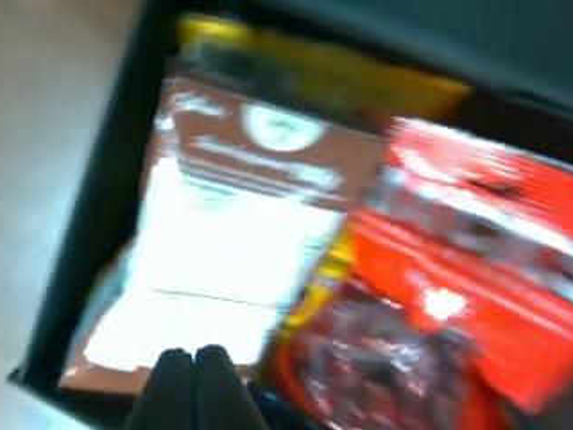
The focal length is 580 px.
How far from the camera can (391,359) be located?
0.247 meters

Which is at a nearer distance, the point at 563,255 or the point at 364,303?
the point at 563,255

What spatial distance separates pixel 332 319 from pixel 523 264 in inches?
3.03

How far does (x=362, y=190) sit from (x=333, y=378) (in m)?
0.090

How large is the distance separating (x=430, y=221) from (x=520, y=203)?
28 mm

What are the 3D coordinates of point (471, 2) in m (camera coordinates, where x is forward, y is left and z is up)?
(0.175, -0.053, 0.062)

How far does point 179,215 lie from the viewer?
0.203 metres

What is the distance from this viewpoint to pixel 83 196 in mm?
210

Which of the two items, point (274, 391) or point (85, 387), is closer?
point (85, 387)

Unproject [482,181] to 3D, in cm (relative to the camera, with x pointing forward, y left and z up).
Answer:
(20.8, -6.4, 1.2)

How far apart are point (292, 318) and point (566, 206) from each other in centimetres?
11.0

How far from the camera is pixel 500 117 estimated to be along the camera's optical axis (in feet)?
0.739

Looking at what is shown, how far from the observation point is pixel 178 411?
7.1 cm

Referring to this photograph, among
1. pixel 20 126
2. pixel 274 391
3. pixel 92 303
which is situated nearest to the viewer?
pixel 92 303

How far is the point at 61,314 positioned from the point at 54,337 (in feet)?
0.036

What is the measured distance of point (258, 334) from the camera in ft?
0.744

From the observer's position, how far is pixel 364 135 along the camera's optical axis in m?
0.195

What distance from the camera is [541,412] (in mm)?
242

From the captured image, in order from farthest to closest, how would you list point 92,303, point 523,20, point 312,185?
point 92,303 → point 312,185 → point 523,20

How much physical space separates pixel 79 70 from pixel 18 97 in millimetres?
39

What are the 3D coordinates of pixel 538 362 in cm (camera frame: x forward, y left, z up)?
(22.6, -8.7, -5.1)

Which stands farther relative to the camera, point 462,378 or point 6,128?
point 6,128

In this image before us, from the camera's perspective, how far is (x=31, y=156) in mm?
288
